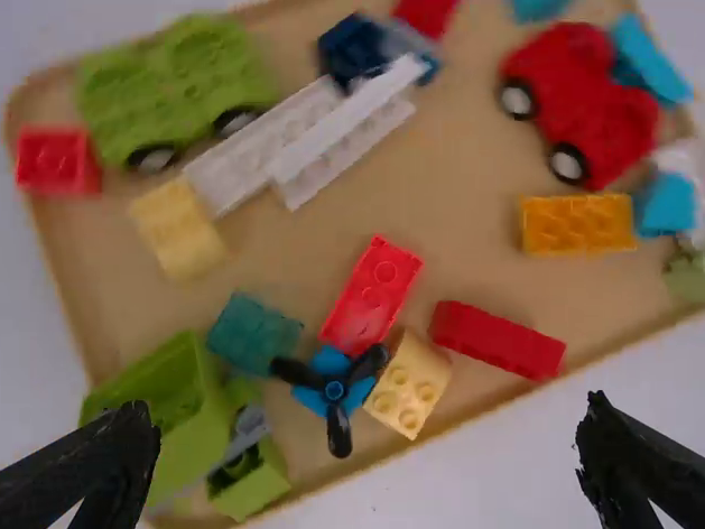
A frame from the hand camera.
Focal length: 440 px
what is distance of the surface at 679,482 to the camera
64 mm
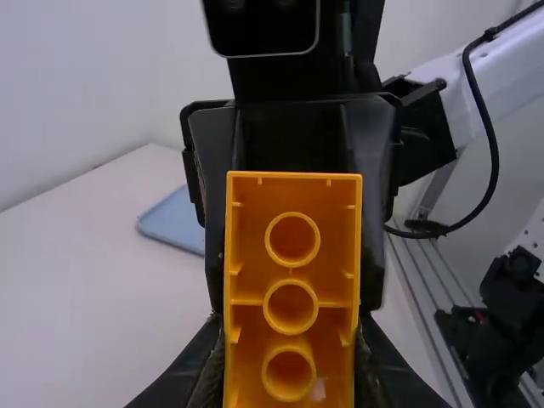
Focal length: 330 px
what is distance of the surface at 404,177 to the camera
230 mm
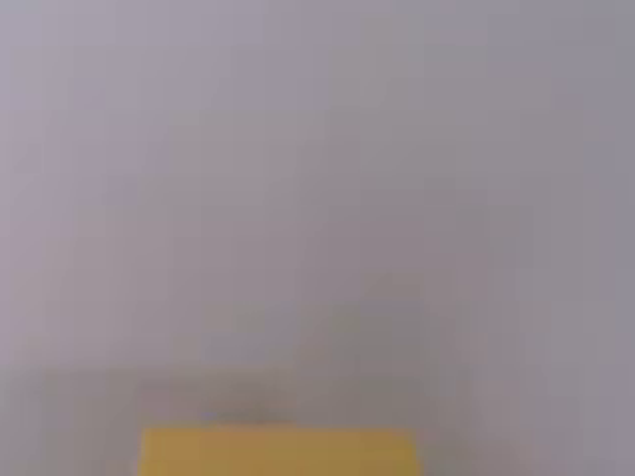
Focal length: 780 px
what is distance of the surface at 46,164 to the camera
124 mm
